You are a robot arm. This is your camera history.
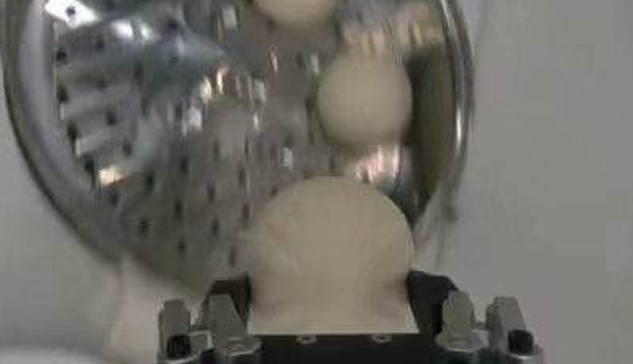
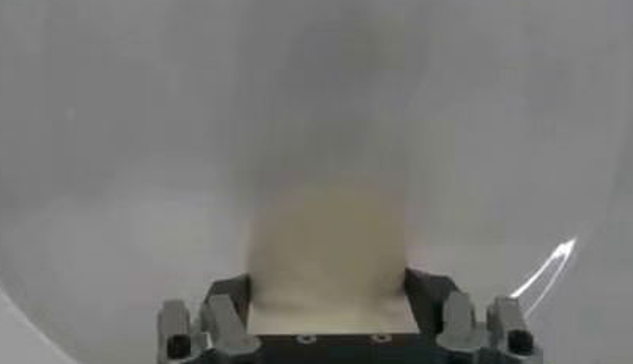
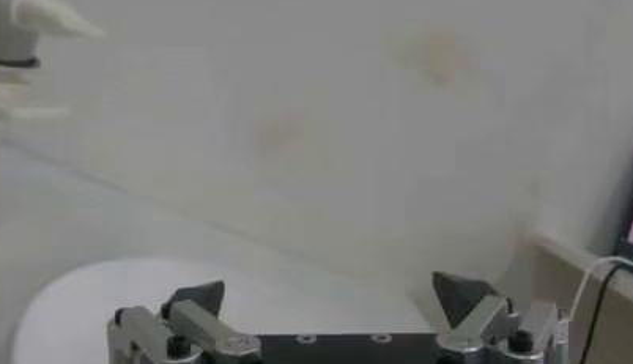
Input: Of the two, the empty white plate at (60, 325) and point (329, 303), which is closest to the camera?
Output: empty white plate at (60, 325)
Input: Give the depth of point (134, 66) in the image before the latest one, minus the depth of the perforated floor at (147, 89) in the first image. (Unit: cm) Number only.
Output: -11
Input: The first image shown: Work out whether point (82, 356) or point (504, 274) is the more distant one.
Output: point (504, 274)
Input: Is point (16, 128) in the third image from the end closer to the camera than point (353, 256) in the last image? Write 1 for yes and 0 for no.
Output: 1
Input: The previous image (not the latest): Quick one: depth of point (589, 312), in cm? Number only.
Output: 30
